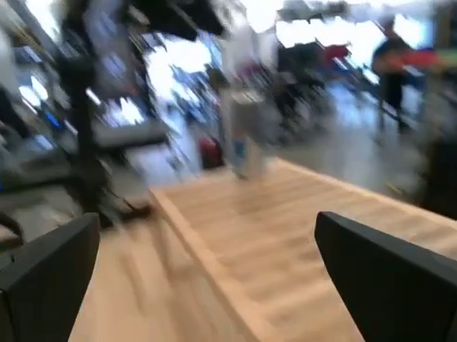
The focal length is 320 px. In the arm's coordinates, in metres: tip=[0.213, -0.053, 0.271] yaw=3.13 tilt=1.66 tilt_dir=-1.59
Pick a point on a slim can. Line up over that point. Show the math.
Slim can: at (241, 134)
Going straight down, the gripper lands: below the picture
Error right in the picture ≈ 0.075 m
Error up in the picture ≈ 0.393 m
Picture right, in the arm's axes = (cos(yaw), sin(yaw)) = (cos(3.13), sin(3.13)) = (-1.000, 0.012)
Picture up, in the arm's axes = (-sin(yaw), cos(yaw)) = (-0.012, -1.000)
Move = error right · picture right + error up · picture up = 0.075 · (-1.000, 0.012) + 0.393 · (-0.012, -1.000) = (-0.080, -0.392) m
Goal = tip + move = (0.213, -0.053) + (-0.080, -0.392) = (0.133, -0.445) m
Distance to move = √((-0.080)² + (-0.392)²) = 0.400 m
Lined up before the move (within 0.02 m)? 0.400 ≥ 0.02, so no
